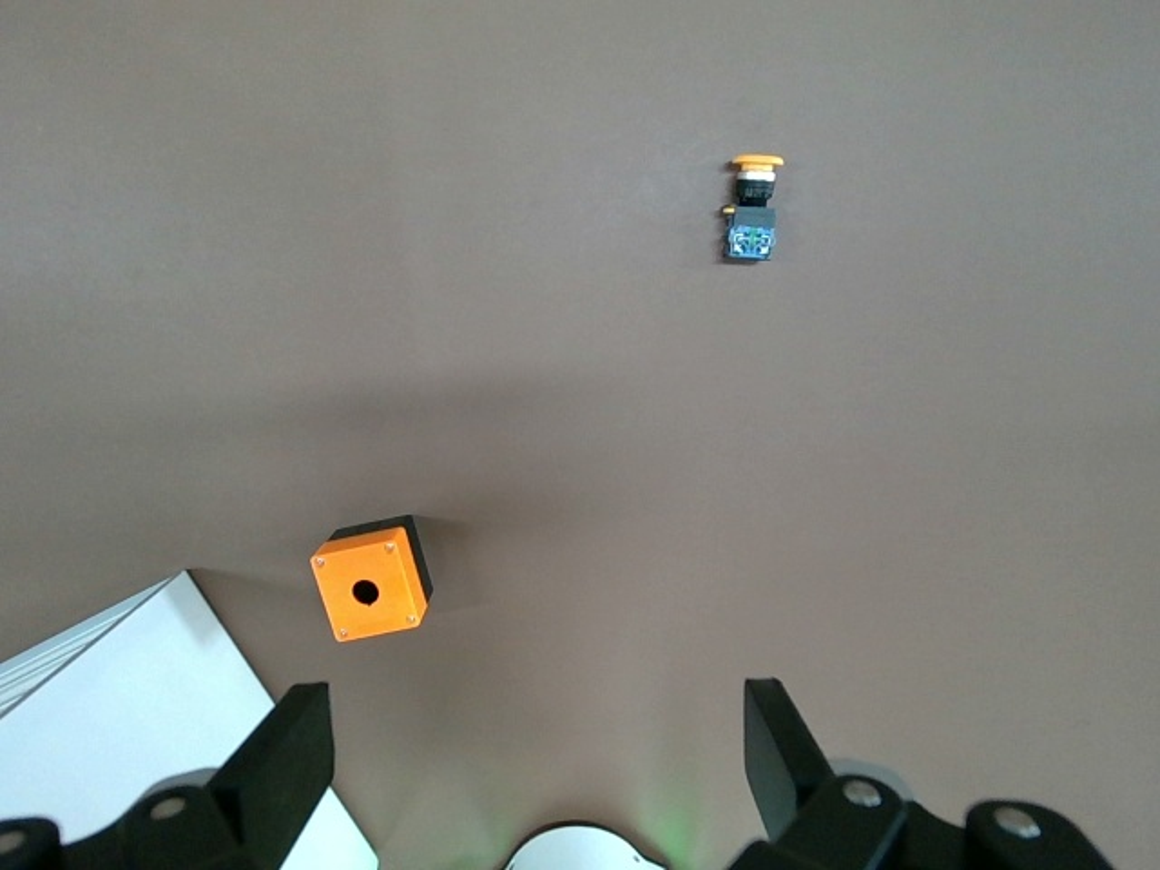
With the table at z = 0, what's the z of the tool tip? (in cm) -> 43.8
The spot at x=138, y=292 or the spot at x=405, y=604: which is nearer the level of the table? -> spot at x=138, y=292
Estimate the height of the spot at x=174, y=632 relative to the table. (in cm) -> 6.5
